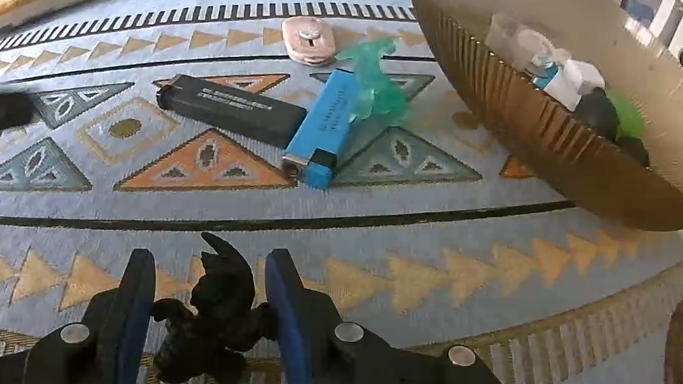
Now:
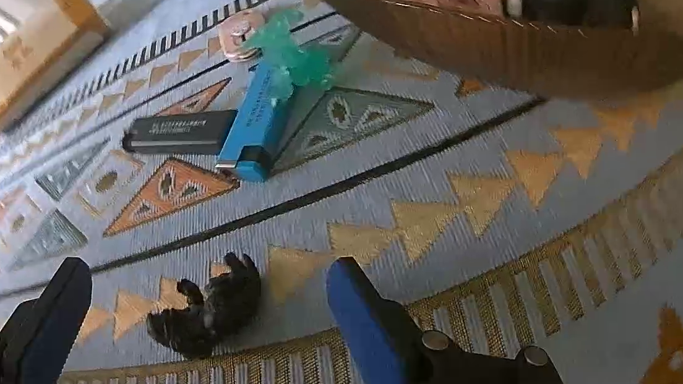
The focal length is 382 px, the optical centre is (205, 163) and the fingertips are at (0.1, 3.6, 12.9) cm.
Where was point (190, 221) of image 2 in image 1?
[236, 204]
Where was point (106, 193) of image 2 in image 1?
[123, 140]
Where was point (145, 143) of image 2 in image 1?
[192, 104]
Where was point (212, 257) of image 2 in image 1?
[261, 251]
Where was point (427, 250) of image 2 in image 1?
[469, 298]
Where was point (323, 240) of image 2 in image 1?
[383, 265]
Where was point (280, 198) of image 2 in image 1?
[341, 211]
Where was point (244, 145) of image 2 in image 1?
[317, 148]
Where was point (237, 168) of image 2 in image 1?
[308, 167]
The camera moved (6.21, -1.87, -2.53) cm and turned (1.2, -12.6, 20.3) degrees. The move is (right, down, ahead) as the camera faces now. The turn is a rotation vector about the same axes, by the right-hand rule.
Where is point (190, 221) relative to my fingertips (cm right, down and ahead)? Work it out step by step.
In image 1: (236, 204)
Lens distortion: small
Corrected for the turn = (236, 204) rotated by (-1.2, 12.6, -20.3) degrees = (337, 185)
Shift in x = 337 - 190 = 147 px
Pixels from centre = 337 - 205 = 132 px
Depth = (focal length * move right - pixels from centre * move ahead) / shift = (382 * 6.21 - 132 * (-2.53)) / 147 = (2372.22 - (-333.96)) / 147 = 2706.18 / 147 = 18.4 cm
Right of the camera = (x - centre x) * depth / focal length = (190 - 205) * 18.4 / 382 = -0.7 cm
Down from the camera = (y - centre y) * depth / focal length = (221 - 163) * 18.4 / 382 = 2.8 cm
From the fingertips = (right, down, depth) - fingertips = (-0.7, 2.8, 18.4) - (0.1, 3.6, 12.9) = (-0.8, -0.8, 5.5) cm
Would the fingertips close on that exact spot? no
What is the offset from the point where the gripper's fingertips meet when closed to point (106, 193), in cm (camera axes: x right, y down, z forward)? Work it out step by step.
In image 1: (123, 140)
Lens distortion: small
Corrected for the turn = (123, 140) rotated by (-1.2, 12.6, -20.3) degrees = (205, 163)
Shift in x = 205 - 106 = 99 px
Pixels from centre = 205 - 205 = 0 px
Depth = (focal length * move right - pixels from centre * move ahead) / shift = (382 * 6.21 - 0 * (-2.53)) / 99 = (2372.22 - 0) / 99 = 2372.22 / 99 = 24.0 cm
Right of the camera ≈ -6.4 cm
Down from the camera ≈ 2.0 cm
From the fingertips = (right, down, depth) - fingertips = (-6.4, 2.0, 24.0) - (0.1, 3.6, 12.9) = (-6.5, -1.6, 11.1) cm
Would the fingertips close on that exact spot? no
